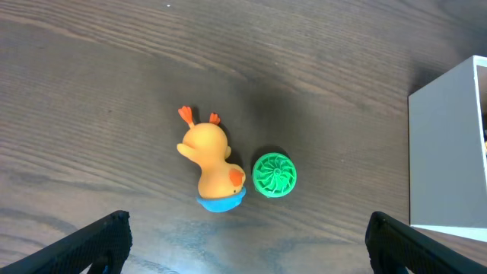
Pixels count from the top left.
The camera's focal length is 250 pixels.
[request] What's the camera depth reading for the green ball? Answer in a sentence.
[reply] The camera is 0.281 m from the green ball.
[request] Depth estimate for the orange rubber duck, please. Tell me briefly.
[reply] 0.268 m.
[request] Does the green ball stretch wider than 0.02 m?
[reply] Yes
